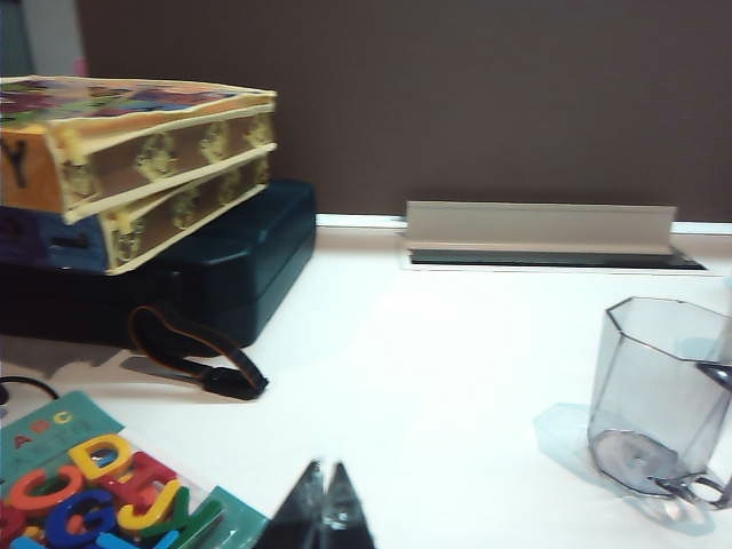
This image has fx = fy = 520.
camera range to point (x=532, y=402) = 39.9 cm
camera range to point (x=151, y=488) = 26.4 cm
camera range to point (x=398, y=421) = 37.3 cm
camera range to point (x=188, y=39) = 63.7 cm
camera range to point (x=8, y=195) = 34.2 cm
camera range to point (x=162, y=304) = 40.1 cm
